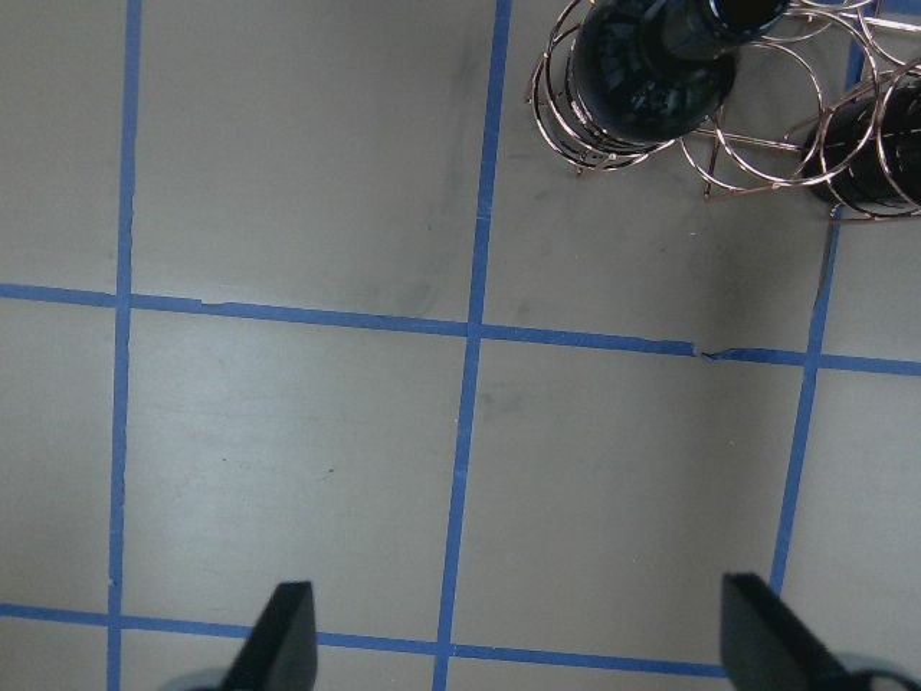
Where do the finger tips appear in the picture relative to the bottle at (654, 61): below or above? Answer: The finger tips appear below the bottle at (654, 61) in the picture.
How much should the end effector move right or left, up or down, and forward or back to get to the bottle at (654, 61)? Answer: To get to the bottle at (654, 61): 6.3 centimeters right, 16.1 centimeters up and 11.8 centimeters forward.
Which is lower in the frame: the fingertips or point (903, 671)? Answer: Point (903, 671) is lower in the frame.
